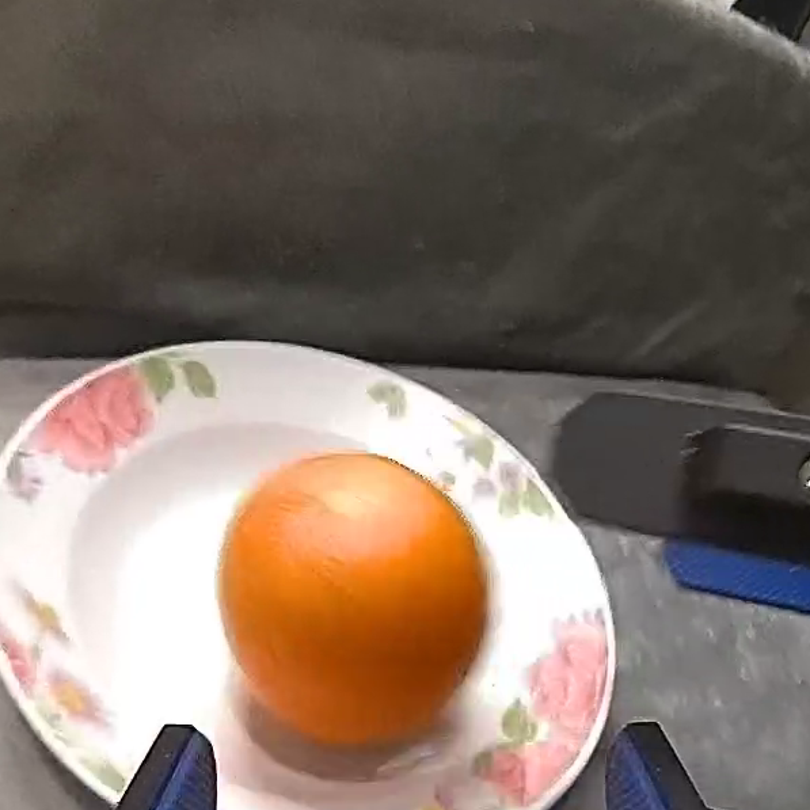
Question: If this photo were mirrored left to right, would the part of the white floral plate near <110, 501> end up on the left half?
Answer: No.

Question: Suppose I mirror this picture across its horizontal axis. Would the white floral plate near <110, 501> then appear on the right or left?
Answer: Left.

